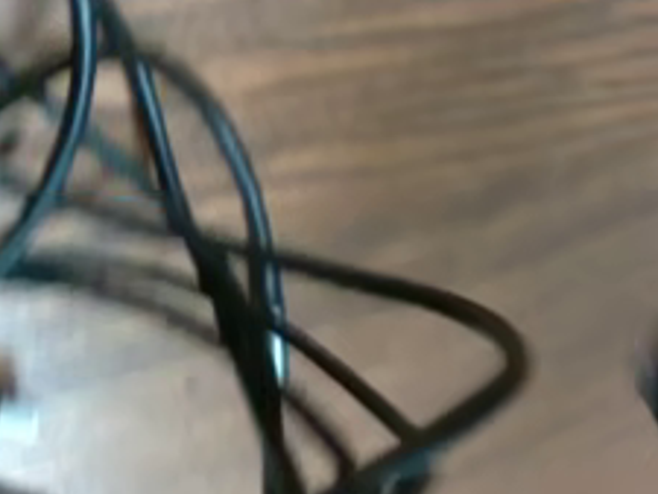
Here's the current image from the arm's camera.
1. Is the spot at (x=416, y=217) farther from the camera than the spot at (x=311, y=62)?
Yes.
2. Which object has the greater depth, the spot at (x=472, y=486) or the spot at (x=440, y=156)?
The spot at (x=472, y=486).
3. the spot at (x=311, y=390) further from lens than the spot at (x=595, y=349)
No.
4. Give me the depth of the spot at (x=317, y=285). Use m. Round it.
0.27 metres.
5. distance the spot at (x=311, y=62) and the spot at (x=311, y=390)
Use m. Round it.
0.10 metres.
